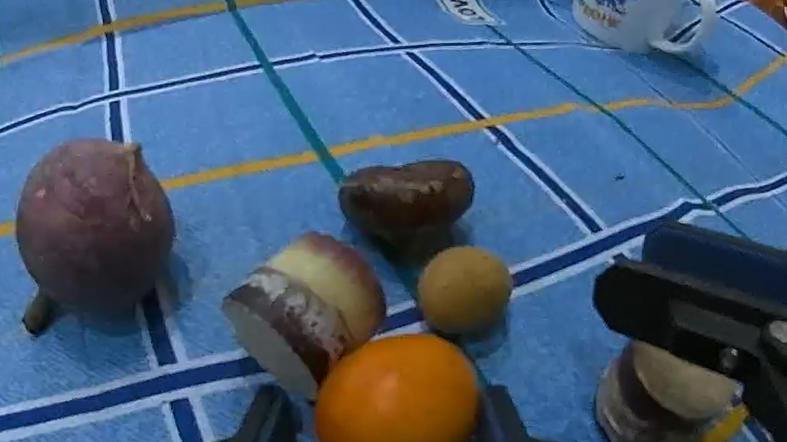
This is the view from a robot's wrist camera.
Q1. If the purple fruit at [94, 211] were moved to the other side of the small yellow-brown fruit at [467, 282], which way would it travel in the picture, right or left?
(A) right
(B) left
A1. (A)

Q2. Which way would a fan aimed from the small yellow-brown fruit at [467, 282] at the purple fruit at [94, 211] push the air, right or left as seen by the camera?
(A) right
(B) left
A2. (B)

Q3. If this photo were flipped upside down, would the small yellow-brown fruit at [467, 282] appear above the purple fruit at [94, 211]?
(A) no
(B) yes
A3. (B)

